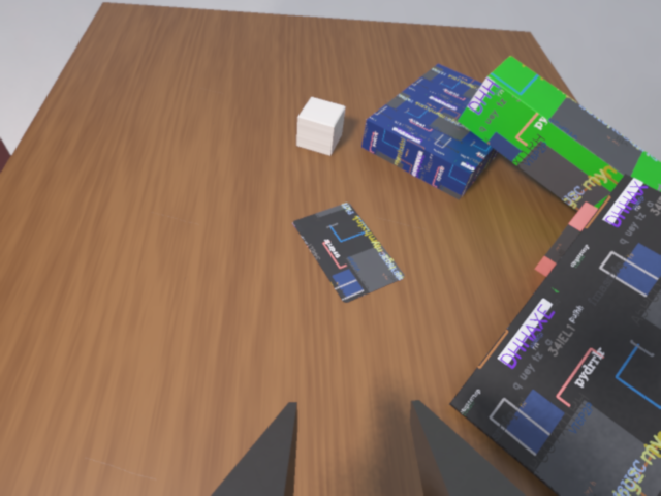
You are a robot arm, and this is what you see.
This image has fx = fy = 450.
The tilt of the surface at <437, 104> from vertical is 90°.
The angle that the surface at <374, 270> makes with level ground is 0°.
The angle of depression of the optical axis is 51°.
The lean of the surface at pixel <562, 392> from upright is 69°.
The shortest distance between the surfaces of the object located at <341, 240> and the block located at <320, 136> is 6.2 centimetres.
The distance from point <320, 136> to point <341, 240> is 10.9 centimetres.
